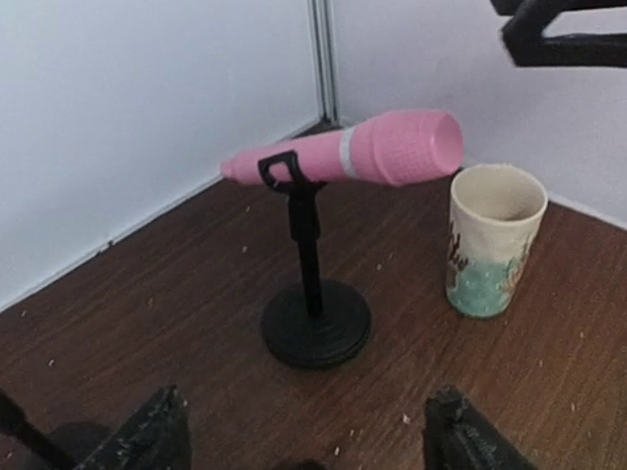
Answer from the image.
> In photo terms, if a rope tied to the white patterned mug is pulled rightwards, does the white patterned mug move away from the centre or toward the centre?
Away from the centre.
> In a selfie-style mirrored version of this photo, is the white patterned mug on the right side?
No.
